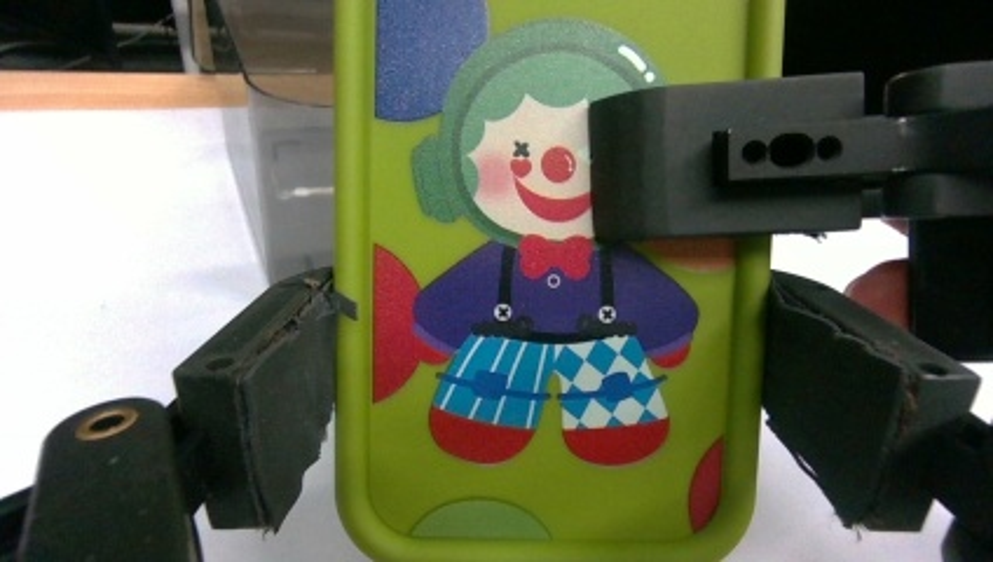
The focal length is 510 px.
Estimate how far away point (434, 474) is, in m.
0.087
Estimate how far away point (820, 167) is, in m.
0.073
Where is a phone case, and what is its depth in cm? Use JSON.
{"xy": [549, 354], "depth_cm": 8.5}
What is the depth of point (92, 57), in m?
1.331
